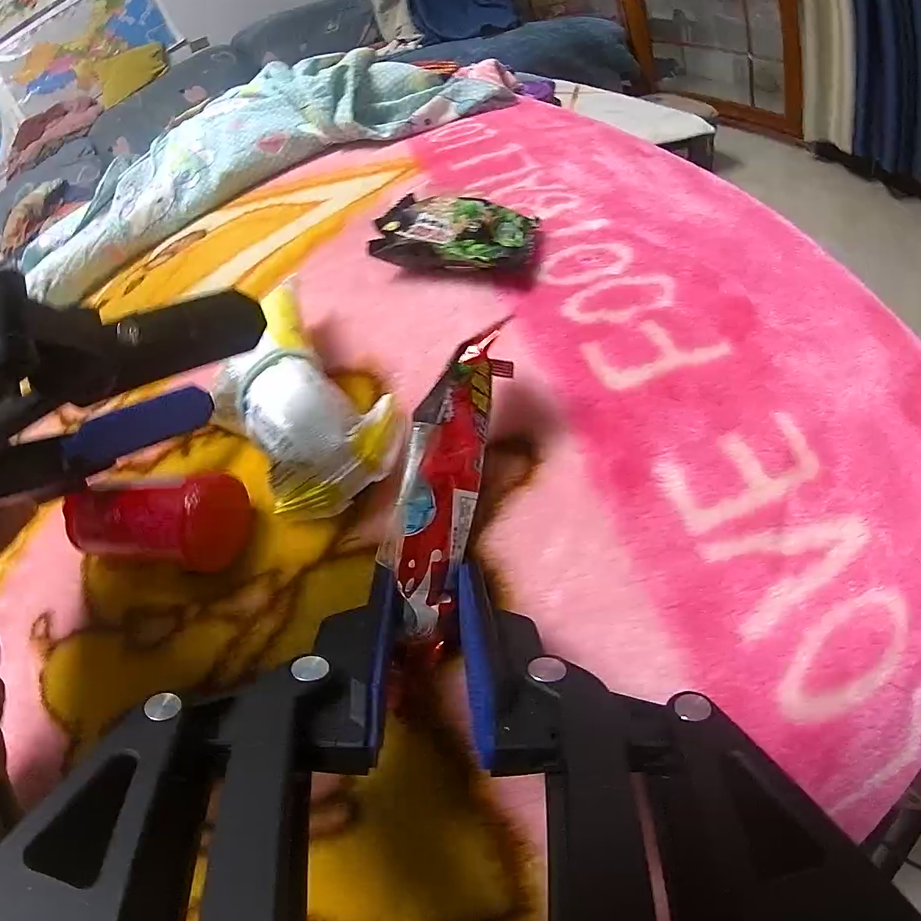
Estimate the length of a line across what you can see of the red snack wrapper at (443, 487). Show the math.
Real size ~ 2.0 cm
Edge pixels: (402, 479), (477, 495)
Size in the image = sqrt((477 - 402)**2 + (495 - 479)**2) = 77 px
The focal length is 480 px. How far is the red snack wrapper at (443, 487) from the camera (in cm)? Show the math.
Depth = focal length * real size / size in the image = 480 * 2.0 / 77 = 12.5 cm
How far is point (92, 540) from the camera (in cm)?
15.1
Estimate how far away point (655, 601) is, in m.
0.105
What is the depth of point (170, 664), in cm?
13.4
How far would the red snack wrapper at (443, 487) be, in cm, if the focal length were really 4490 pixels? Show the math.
Depth = focal length * real size / size in the image = 4490 * 2.0 / 77 = 116.6 cm
